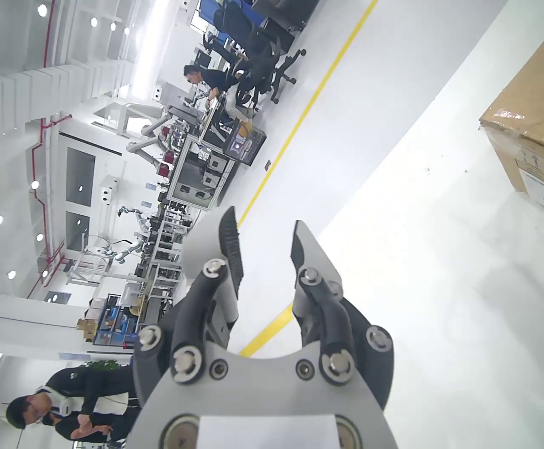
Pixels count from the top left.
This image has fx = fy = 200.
[request] Is the spot at pixel (335, 144) nearer to the camera than the spot at pixel (471, 132), or the other way round?
[reply] The spot at pixel (471, 132).
[request] how far away is the spot at pixel (471, 132) from the spot at pixel (129, 181)
(Unit: m)
[reply] Approximately 8.89 m.
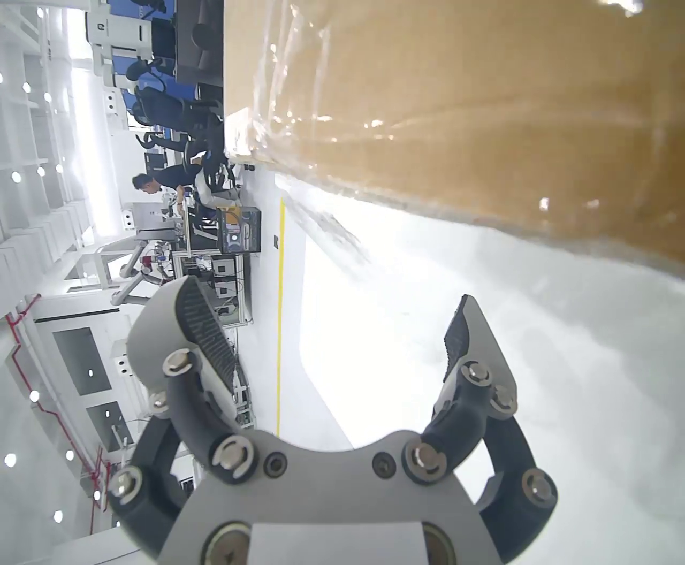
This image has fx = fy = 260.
[request] Is the spot at pixel (130, 30) nearer to the camera than the spot at pixel (372, 282), or the other way round?
[reply] The spot at pixel (372, 282).
[request] how far away is the spot at pixel (372, 282) from the spot at pixel (130, 30)
(Unit: m)
[reply] Approximately 3.96 m.
